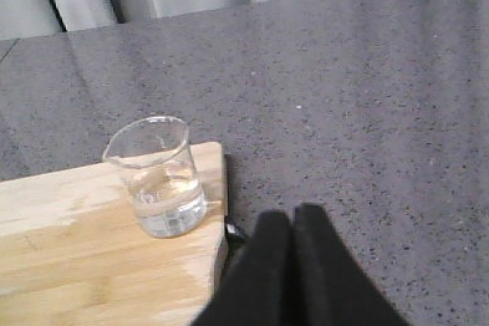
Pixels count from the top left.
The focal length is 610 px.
How far apart are the jaw tips and the cup?
A: 27 cm B: 15 cm C: 9 cm D: 48 cm
A: 27 cm
